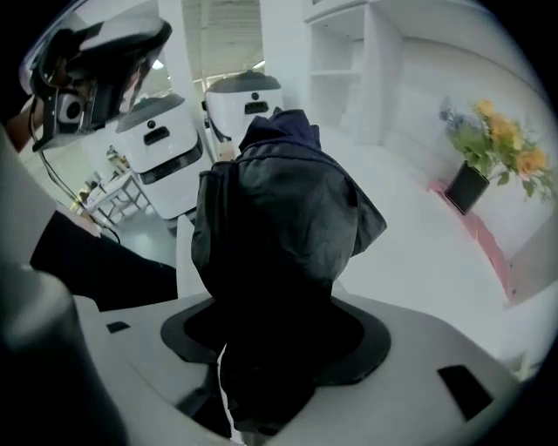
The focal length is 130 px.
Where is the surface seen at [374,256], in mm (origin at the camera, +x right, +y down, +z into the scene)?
(132, 47, 156)

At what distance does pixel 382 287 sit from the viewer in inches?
5.16

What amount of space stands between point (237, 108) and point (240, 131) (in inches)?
5.86

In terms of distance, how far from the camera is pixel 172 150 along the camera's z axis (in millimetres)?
534

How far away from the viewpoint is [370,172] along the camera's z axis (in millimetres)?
291

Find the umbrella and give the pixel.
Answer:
(277, 226)

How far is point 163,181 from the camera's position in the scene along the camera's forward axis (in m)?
0.60

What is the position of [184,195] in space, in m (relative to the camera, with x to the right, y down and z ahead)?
(-0.599, -0.173, 0.723)

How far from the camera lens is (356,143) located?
0.39 m

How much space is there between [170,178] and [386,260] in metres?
0.95

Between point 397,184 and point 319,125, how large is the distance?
0.49 m

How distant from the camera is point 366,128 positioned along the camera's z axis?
1.163ft

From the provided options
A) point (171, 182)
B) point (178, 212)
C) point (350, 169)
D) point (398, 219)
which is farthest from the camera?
point (178, 212)

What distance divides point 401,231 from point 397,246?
0.124ft

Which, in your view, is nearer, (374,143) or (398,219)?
(398,219)

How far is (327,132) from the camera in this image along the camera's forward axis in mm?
500

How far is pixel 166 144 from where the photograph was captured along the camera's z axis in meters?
0.50

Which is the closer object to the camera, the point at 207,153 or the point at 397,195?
the point at 397,195
